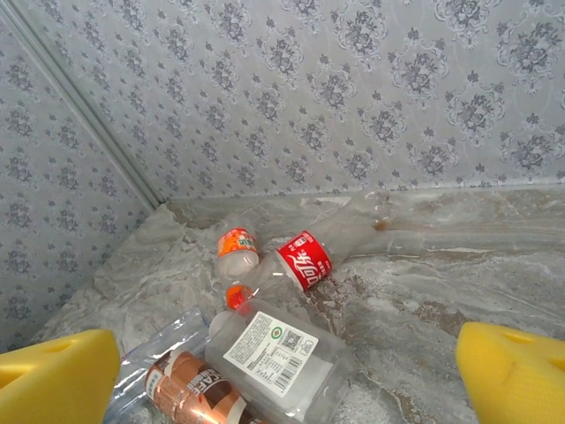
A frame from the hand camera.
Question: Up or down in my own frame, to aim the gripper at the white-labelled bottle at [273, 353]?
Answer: down

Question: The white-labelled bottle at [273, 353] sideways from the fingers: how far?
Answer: 0.4 inches to the left

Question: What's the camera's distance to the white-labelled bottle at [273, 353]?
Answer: around 12.9 inches

